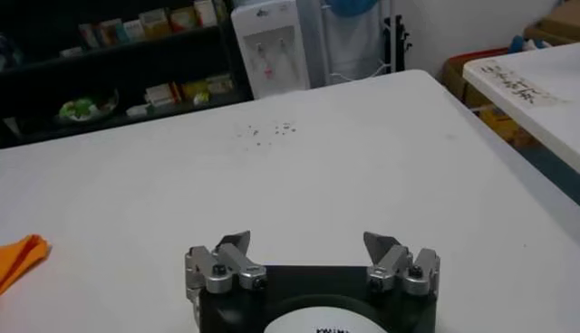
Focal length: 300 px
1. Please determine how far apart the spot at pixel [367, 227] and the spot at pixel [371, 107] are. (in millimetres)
272 millimetres
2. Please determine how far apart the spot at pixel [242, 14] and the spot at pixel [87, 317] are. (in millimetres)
1316 millimetres
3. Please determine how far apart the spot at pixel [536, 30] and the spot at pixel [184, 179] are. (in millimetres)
2051 millimetres
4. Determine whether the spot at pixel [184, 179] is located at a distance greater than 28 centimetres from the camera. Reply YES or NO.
YES
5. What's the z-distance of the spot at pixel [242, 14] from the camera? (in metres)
1.306 metres
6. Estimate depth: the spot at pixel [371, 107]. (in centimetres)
51.0 centimetres
